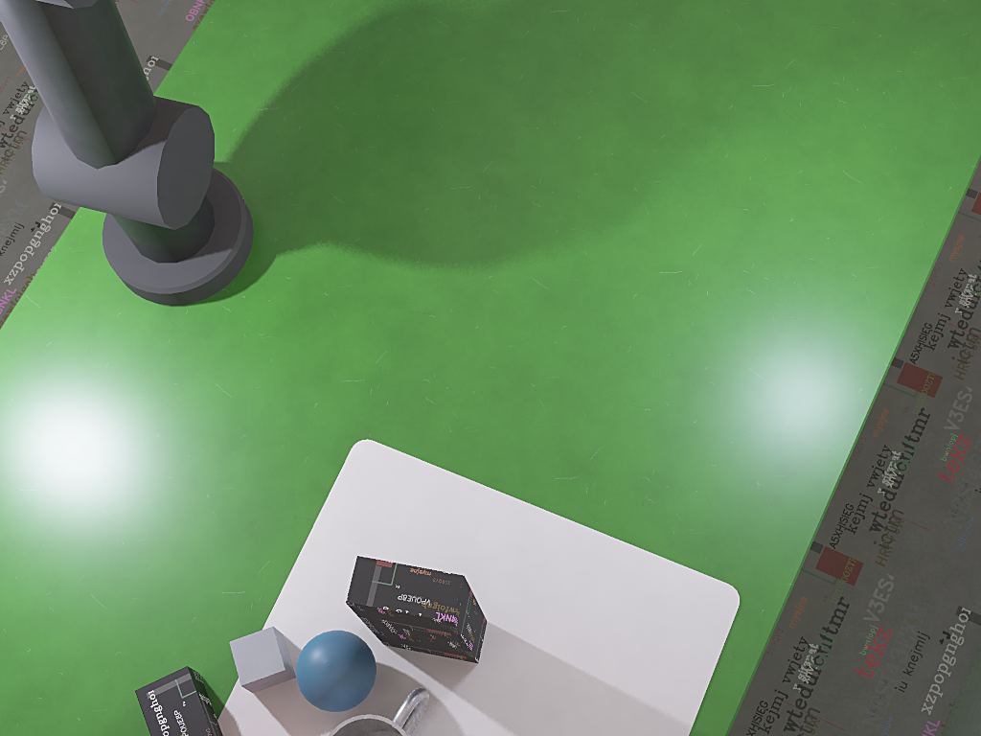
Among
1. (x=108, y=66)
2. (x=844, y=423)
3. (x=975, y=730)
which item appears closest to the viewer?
(x=108, y=66)

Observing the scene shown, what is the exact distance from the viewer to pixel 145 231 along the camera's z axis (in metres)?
1.284

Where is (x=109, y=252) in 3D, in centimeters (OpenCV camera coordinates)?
(-36.0, -10.9, 135.5)

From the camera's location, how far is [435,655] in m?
1.219

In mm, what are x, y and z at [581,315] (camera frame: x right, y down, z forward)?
(84, -48, 1322)

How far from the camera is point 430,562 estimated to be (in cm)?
125.0

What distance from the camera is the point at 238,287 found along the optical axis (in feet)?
4.488

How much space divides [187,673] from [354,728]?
0.506ft

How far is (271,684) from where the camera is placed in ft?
3.997

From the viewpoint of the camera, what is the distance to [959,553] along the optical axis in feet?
6.746

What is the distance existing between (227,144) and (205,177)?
0.171 m

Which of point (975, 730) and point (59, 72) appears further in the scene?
point (975, 730)

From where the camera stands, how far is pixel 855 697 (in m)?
1.998

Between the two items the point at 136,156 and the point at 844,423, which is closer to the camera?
the point at 136,156

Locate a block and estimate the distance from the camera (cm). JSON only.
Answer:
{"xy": [262, 659], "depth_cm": 119.4}

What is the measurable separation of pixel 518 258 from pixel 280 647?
42.1cm

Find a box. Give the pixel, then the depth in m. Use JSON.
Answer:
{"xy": [418, 609], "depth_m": 1.061}

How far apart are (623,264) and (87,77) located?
0.511 metres

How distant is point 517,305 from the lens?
133.2 centimetres
